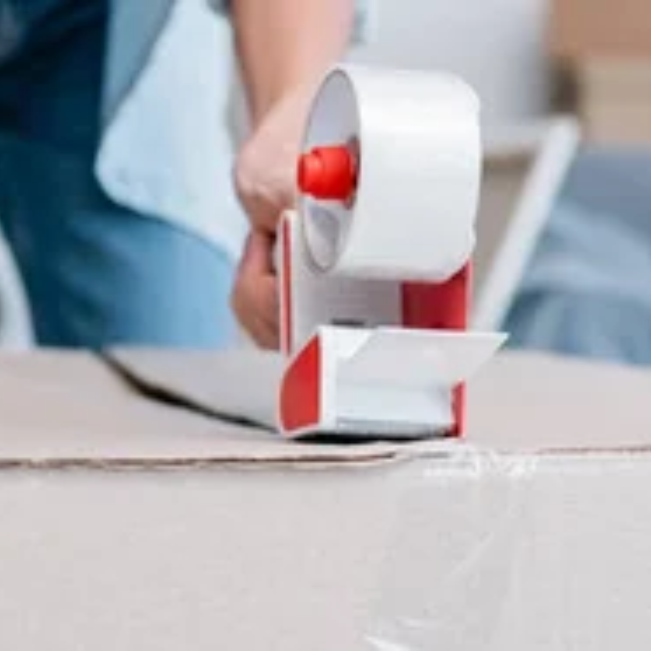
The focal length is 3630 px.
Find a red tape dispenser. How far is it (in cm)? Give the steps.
Position in the image: (383, 260)
Edges: (369, 439), (397, 71)
Apparent span = √((397 - 369)² + (439 - 71)²) = 369 px
Real span ≈ 17.8 cm
Depth = focal length × real span / apparent span = 3630 × 17.8 / 369 = 175.1 cm
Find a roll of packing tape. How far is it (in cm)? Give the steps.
Position in the image: (390, 173)
Edges: (383, 278), (397, 71)
Apparent span = √((397 - 383)² + (278 - 71)²) = 207 px
Real span ≈ 9.9 cm
Depth = focal length × real span / apparent span = 3630 × 9.9 / 207 = 173.6 cm
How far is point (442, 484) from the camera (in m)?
1.676
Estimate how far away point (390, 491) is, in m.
1.660
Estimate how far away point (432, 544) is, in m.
1.670
